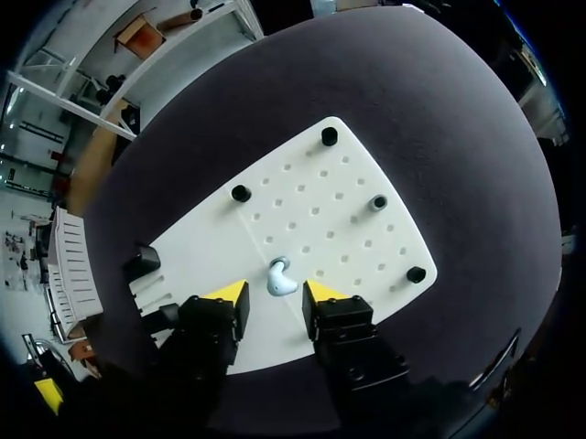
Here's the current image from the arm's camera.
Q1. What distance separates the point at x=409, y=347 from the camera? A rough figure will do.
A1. Around 11 cm

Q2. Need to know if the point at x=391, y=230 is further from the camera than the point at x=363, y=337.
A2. Yes

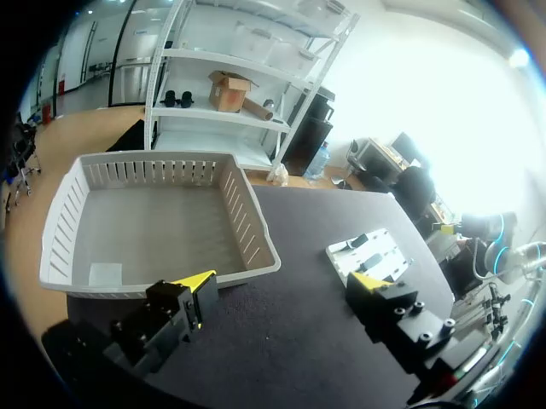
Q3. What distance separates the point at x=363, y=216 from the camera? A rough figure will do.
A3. Around 53 cm

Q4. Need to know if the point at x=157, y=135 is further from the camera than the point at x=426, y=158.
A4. No

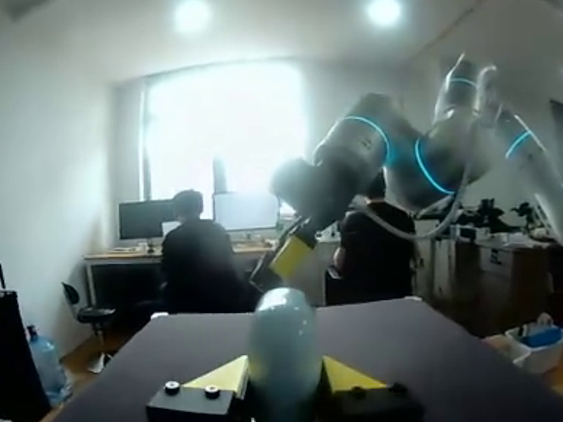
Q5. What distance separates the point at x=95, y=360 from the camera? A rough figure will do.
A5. Around 174 cm

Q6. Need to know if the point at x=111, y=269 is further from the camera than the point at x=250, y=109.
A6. No

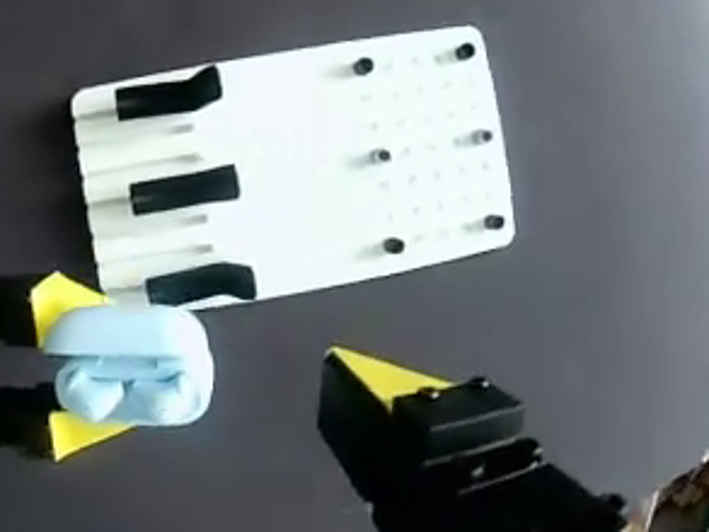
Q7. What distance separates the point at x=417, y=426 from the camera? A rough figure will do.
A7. Around 8 cm

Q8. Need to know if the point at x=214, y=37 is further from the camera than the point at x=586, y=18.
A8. No

